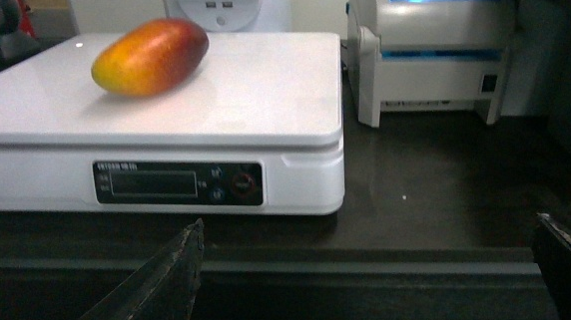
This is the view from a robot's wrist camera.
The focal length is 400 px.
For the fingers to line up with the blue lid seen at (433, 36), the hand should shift 10.4 centimetres to the right.
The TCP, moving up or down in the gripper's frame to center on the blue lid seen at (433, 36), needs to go 4.8 centimetres down.
